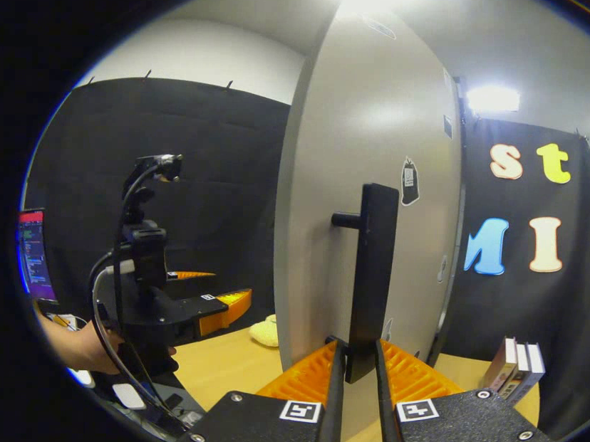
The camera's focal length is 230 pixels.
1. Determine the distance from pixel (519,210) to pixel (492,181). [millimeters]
about 225 mm
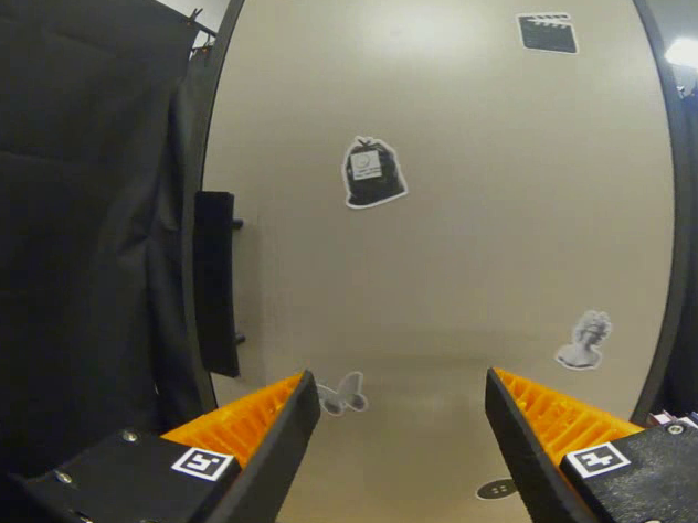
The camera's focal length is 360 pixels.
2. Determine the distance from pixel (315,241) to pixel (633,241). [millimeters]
about 232 mm
